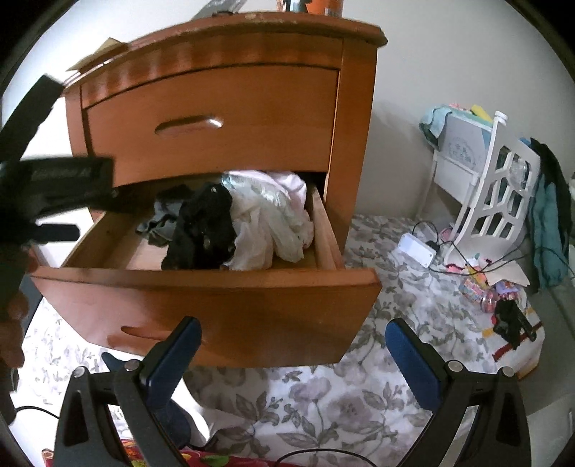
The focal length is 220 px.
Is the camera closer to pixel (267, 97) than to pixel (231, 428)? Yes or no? Yes.
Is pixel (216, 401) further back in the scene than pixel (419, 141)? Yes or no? No.
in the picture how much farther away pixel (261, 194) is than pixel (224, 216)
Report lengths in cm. Something like 3.7 cm.
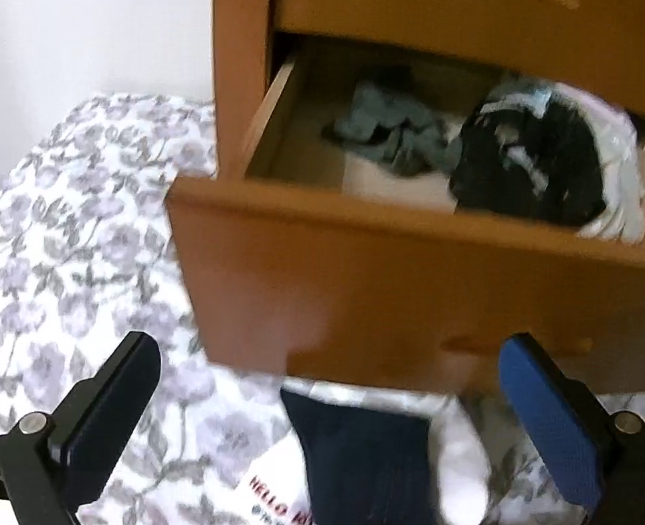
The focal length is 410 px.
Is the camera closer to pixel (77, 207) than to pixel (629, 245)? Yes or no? No.
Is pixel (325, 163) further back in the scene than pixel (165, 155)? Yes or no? No.
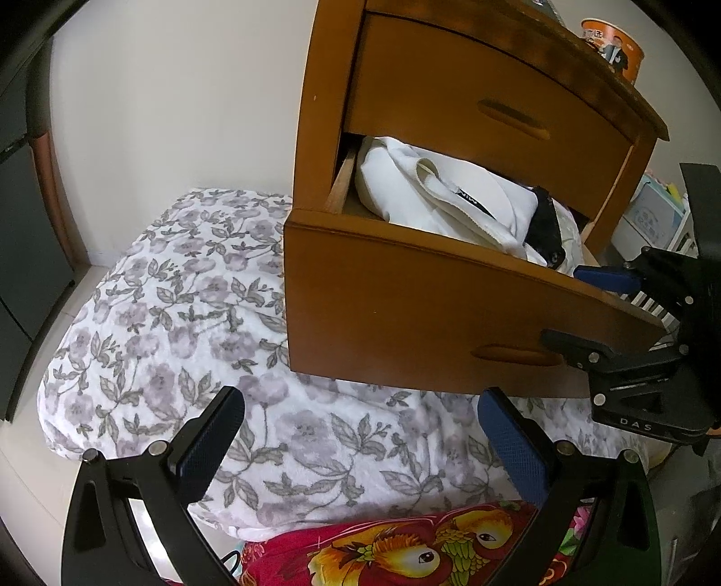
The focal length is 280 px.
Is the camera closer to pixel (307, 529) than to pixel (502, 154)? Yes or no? Yes.
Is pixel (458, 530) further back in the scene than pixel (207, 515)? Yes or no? No.
